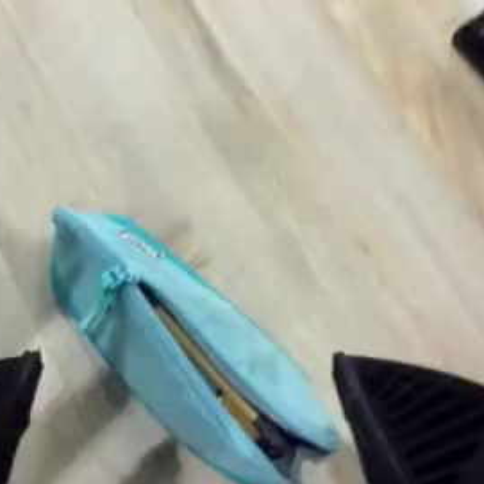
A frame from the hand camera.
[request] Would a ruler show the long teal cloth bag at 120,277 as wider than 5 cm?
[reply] Yes
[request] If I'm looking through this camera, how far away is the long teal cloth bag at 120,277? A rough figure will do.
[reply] 15 in
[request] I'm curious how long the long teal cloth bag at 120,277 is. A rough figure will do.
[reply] 9 in
